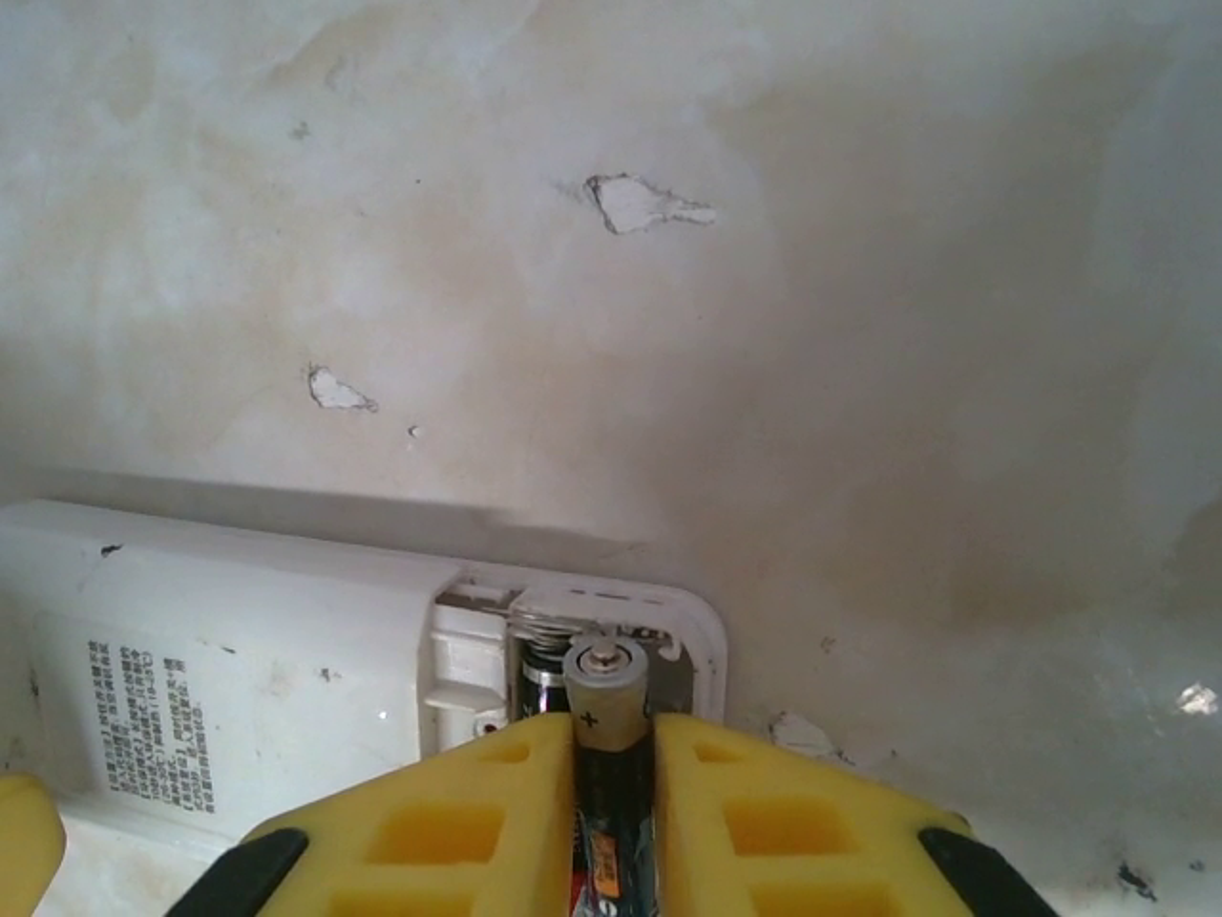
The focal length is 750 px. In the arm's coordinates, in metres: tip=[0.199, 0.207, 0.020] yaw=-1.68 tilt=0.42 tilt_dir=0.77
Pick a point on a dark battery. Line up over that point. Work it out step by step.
Dark battery: at (606, 692)
Spot straight below the gripper: (616, 750)
Offset right in the picture ~ 0.001 m
Offset up in the picture ~ 0.011 m
Picture right, in the arm's axes = (cos(yaw), sin(yaw)) = (cos(-1.68), sin(-1.68)) = (-0.109, -0.994)
Picture up, in the arm's axes = (-sin(yaw), cos(yaw)) = (0.994, -0.109)
Move = offset right * picture right + offset up * picture up = 0.001 * (-0.109, -0.994) + 0.011 * (0.994, -0.109) = (0.011, -0.002) m
Goal = tip + move = (0.199, 0.207) + (0.011, -0.002) = (0.210, 0.205) m
Distance to move = sqrt(0.011**2 + (-0.002)**2) = 0.011 m
Already lined up (within 0.02 m)? 0.011 < 0.02, so yes
